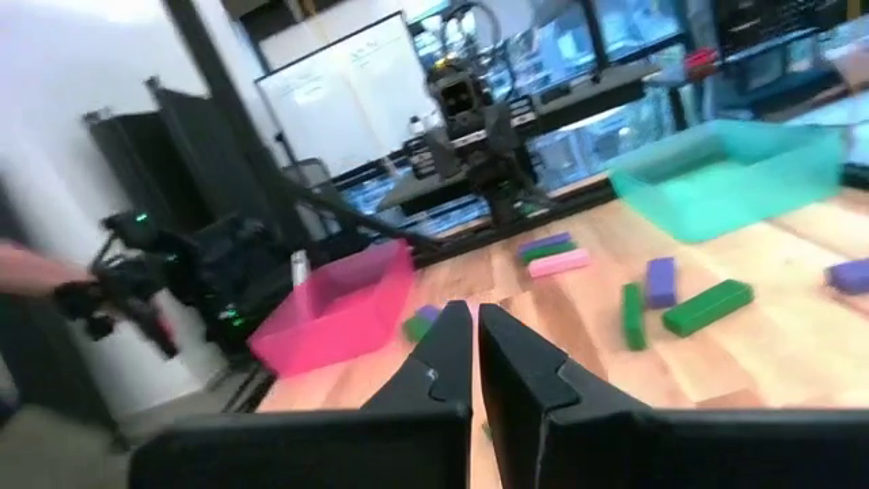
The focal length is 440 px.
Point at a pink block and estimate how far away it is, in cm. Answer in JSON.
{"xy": [557, 264], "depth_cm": 56.4}
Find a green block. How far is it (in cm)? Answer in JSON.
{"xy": [632, 296], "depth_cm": 41.1}
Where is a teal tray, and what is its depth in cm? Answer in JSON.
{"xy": [728, 185], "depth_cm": 46.7}
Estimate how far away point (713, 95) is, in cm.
270.7
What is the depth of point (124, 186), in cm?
256.7
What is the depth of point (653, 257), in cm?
50.7
